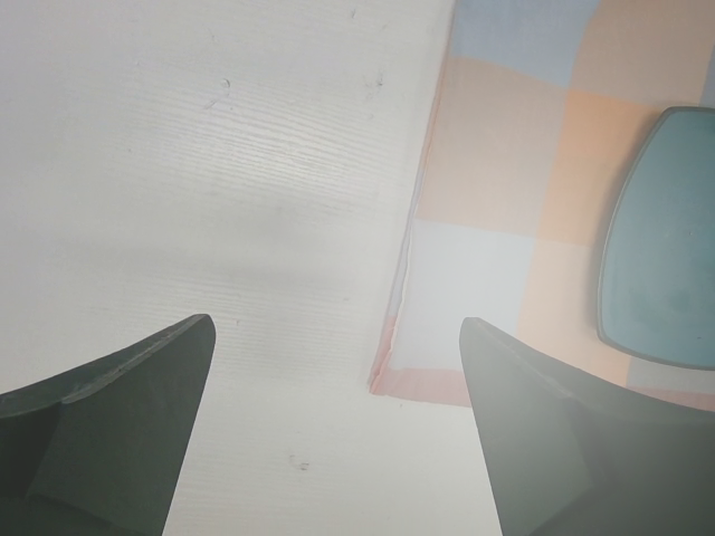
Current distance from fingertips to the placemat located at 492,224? approx. 194 mm
